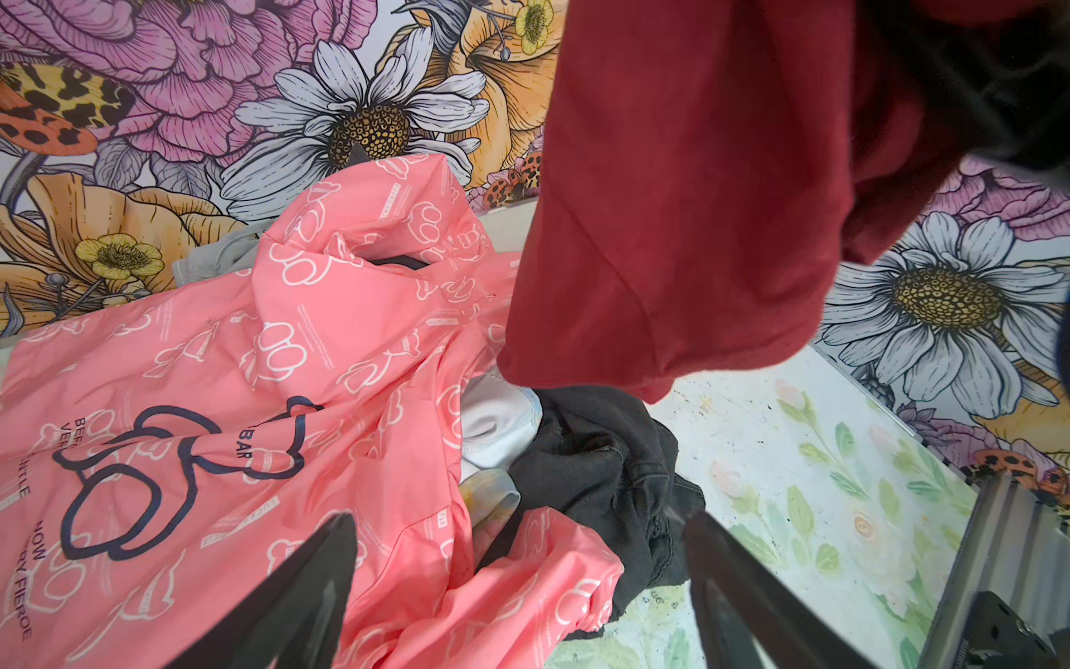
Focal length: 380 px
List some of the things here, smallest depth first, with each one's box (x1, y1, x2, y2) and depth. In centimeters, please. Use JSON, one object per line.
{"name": "pink plastic bag", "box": [0, 156, 622, 667], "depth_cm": 23.3}
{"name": "black garment", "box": [480, 386, 705, 620], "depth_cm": 31.9}
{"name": "gray cloth", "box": [172, 221, 274, 287], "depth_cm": 39.6}

